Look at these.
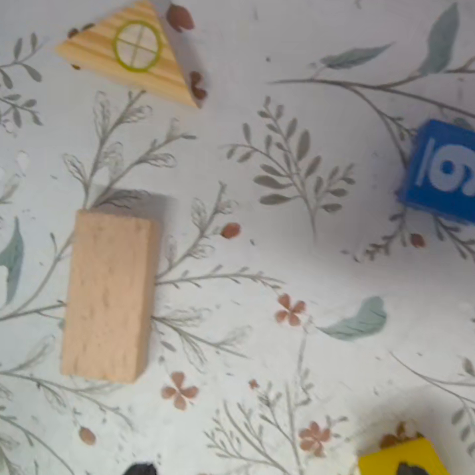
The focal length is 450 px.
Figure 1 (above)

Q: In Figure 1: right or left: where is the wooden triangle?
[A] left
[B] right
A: A
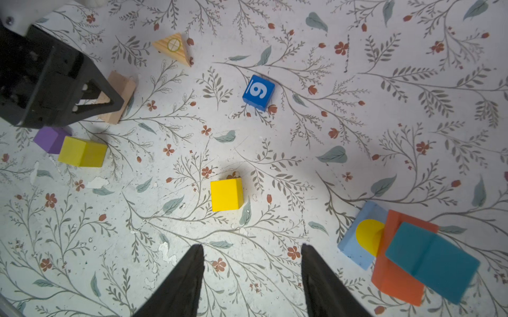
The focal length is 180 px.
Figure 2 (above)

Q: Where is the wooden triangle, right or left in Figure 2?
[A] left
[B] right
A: A
